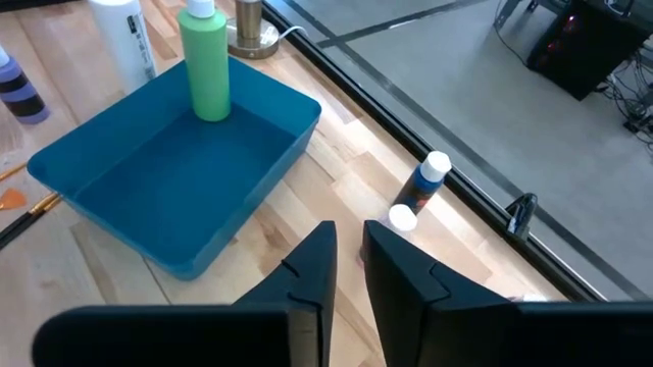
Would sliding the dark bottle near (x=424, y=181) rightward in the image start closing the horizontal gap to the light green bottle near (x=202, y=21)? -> No.
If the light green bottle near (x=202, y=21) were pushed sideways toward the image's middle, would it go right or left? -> Right.
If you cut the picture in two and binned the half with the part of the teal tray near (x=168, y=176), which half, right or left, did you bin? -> Left.
